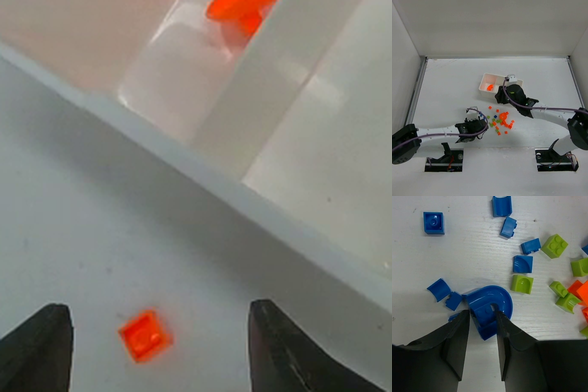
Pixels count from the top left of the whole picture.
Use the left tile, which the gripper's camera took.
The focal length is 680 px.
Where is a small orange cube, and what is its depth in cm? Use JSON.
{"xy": [141, 334], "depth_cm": 27.3}
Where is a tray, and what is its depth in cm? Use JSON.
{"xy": [147, 141], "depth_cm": 18.9}
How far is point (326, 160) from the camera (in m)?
0.26
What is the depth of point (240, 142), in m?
0.25
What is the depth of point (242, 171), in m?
0.27
